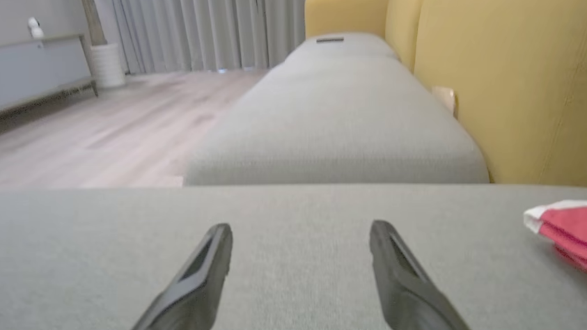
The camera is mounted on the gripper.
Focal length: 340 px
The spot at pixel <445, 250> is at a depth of 278 mm.
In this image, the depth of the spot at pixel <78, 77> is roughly 2798 mm.
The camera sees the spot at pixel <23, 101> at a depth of 2279 mm.
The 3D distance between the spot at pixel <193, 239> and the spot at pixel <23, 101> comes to 2634 mm.
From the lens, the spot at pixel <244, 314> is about 224 mm away.
